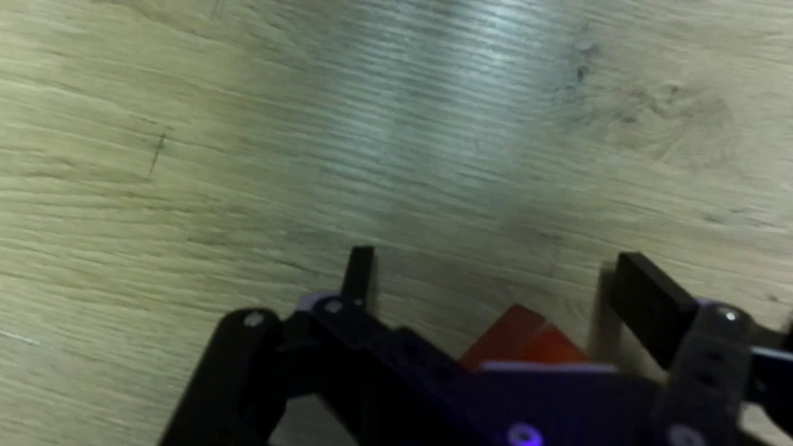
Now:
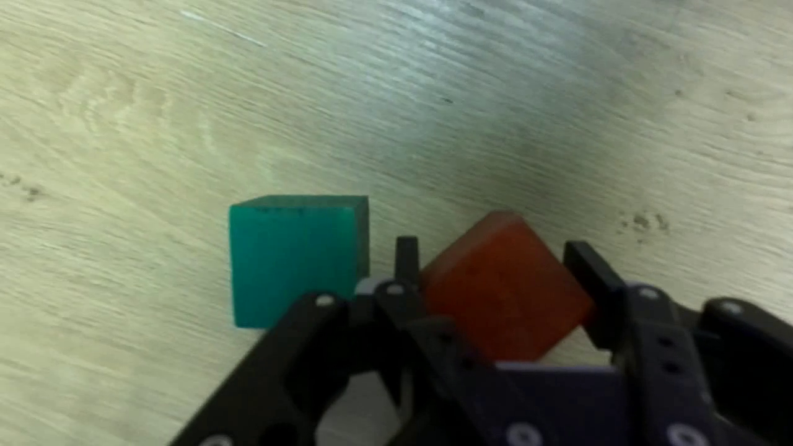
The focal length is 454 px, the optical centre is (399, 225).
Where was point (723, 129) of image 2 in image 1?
hidden
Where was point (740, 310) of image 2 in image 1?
on the gripper
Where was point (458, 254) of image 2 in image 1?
moved
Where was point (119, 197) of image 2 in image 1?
out of view
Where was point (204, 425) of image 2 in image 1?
on the gripper
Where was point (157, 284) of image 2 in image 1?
out of view
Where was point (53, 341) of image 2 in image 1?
out of view
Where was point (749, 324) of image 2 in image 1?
on the gripper
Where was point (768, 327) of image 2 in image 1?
on the gripper
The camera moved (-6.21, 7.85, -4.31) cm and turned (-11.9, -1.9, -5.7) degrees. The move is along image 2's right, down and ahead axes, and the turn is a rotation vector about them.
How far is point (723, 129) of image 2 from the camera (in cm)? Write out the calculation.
Match in image 1: hidden, so can't triangulate
Depth ≈ 21.0 cm
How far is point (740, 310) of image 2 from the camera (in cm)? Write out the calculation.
Match in image 1: it moves with the camera, so can't triangulate
Depth ≈ 11.3 cm
